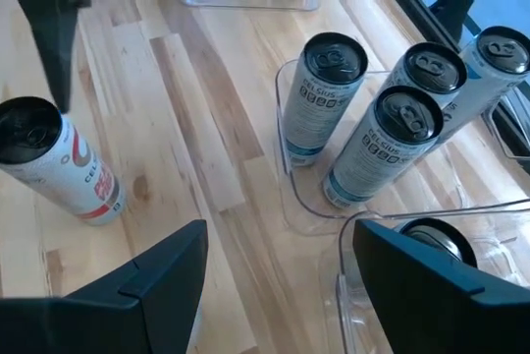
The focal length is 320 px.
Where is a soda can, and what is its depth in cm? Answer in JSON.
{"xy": [394, 136], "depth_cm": 23.5}
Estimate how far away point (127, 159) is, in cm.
38.4
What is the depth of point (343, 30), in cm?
49.5
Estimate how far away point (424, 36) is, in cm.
50.3
